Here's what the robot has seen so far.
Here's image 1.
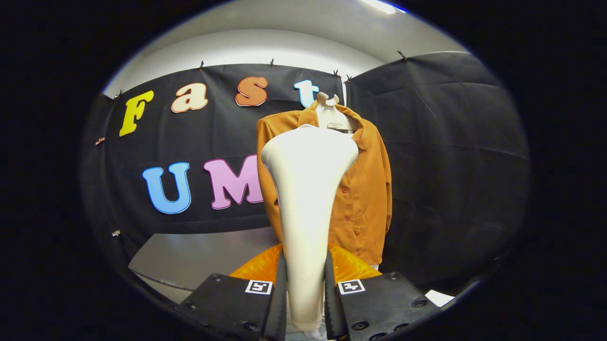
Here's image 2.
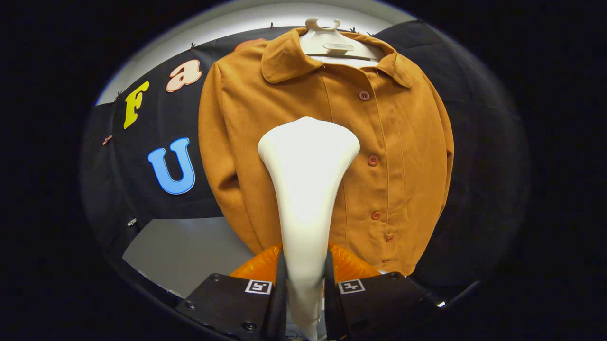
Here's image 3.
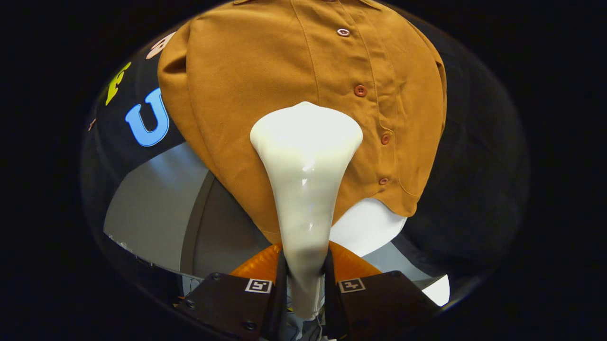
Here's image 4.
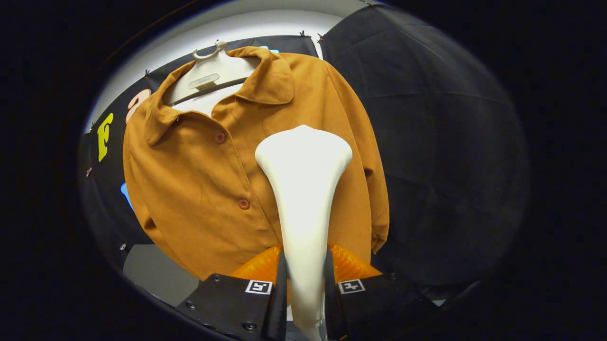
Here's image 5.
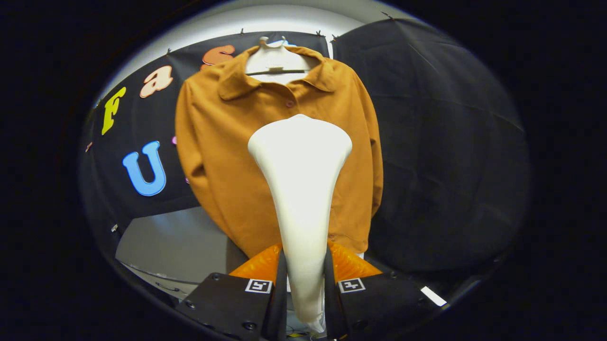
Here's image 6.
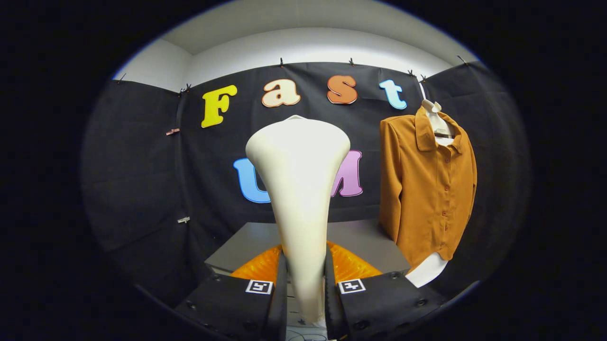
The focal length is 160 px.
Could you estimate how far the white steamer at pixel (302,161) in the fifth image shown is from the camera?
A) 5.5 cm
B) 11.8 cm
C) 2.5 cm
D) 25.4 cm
B
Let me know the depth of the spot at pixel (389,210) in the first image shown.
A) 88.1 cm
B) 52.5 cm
B
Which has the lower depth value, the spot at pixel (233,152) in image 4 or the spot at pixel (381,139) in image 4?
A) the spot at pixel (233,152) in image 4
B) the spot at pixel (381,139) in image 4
A
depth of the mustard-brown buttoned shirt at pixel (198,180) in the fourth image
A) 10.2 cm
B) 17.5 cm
B
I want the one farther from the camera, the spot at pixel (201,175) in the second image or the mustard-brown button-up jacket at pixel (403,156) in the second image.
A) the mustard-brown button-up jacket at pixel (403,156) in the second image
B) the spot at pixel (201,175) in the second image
B
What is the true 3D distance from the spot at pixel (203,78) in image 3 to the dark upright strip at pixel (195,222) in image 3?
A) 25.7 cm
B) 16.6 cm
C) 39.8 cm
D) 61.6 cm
B
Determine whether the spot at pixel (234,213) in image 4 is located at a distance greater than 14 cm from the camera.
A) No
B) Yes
B
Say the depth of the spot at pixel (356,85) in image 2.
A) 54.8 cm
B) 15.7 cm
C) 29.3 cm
B
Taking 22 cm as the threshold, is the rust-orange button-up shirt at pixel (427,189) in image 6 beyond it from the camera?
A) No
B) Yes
B
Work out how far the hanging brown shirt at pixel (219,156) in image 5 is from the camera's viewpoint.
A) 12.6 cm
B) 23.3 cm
B
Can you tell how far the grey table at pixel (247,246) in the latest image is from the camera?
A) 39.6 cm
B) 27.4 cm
A
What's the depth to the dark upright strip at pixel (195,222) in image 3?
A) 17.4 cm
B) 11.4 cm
B
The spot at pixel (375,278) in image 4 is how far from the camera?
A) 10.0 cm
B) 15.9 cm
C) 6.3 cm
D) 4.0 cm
C
